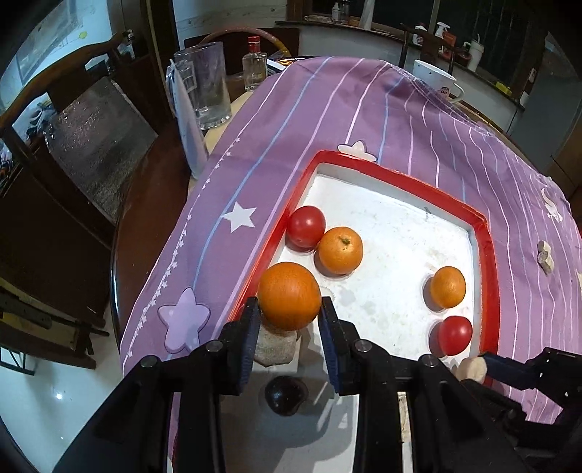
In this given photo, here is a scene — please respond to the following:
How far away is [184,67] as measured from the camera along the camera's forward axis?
0.224 meters

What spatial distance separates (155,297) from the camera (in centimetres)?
17.8

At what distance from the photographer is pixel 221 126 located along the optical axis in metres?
0.332

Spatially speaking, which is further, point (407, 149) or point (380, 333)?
point (407, 149)

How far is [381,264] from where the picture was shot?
17.4 cm

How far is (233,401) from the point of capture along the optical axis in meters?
0.121

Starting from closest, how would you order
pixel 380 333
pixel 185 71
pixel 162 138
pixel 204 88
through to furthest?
1. pixel 380 333
2. pixel 185 71
3. pixel 204 88
4. pixel 162 138

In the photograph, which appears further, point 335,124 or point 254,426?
point 335,124

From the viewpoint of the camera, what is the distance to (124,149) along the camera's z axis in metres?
0.365

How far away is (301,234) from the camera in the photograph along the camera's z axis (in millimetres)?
159

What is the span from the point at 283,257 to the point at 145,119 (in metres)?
0.607

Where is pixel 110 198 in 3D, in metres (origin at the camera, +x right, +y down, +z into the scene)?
(-0.390, -0.101, 0.361)

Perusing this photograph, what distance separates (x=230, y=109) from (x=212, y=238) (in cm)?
28.3

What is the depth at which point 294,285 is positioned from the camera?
3.87 inches

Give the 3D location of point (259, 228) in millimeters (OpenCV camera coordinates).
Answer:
(-26, -14, 189)

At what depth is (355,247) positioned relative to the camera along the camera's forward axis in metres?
0.151

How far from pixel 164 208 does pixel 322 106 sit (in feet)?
0.801

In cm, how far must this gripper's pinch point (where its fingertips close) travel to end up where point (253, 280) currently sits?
2.8

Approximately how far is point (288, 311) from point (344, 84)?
0.349 metres

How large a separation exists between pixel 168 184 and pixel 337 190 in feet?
0.711

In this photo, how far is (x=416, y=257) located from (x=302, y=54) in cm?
153.6

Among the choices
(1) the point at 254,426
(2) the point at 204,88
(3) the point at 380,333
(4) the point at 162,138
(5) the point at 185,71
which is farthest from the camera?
(4) the point at 162,138

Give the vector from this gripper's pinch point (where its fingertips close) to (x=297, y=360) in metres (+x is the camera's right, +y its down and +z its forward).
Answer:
(0.005, 0.044, 0.007)

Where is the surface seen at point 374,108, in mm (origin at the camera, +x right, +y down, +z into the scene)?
(126, -202, 271)

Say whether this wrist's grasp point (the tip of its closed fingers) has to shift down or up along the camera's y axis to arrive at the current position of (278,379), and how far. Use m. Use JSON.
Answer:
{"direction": "down", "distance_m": 0.047}

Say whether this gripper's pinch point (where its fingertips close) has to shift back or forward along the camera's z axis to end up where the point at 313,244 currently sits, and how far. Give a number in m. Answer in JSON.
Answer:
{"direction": "forward", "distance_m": 0.033}

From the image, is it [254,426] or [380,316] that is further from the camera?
[380,316]
